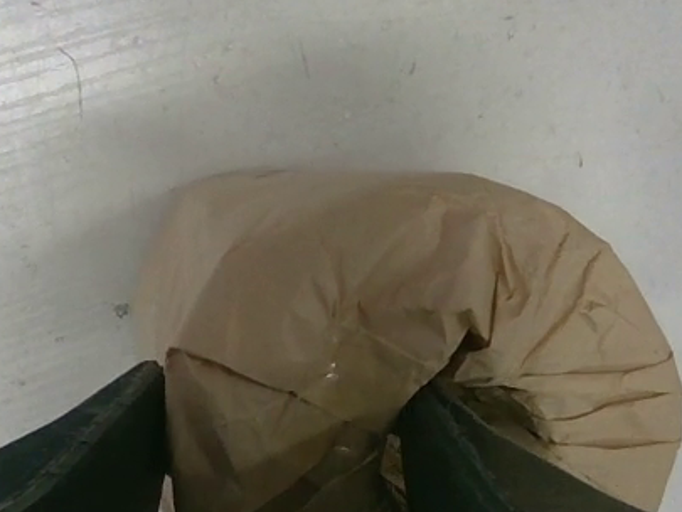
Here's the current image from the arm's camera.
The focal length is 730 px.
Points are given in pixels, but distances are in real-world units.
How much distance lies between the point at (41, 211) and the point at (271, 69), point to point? 8.1 centimetres
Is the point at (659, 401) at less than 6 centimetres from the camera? no
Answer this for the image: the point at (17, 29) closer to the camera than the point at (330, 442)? no
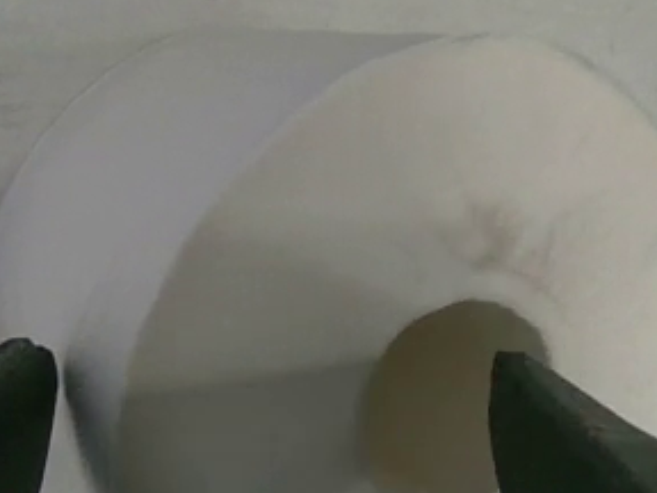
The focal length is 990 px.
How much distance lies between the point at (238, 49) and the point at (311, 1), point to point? 4.6 centimetres
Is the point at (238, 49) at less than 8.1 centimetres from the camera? no
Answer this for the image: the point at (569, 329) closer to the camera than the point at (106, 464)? no
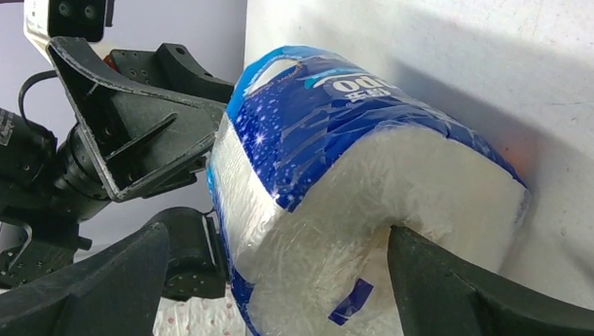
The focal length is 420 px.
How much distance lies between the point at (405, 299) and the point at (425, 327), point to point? 1.7 centimetres
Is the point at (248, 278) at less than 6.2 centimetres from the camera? no
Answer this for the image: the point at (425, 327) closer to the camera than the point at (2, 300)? no
